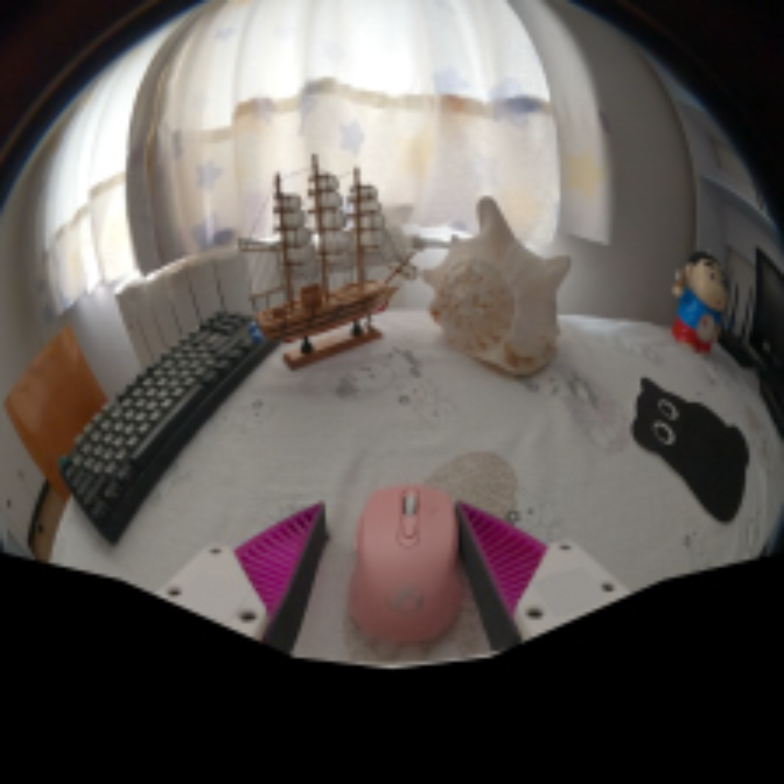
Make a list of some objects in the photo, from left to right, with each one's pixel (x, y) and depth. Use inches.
1. white radiator: [159, 309]; 24.6 in
2. wooden model ship: [323, 281]; 12.7 in
3. large white seashell: [495, 299]; 12.8 in

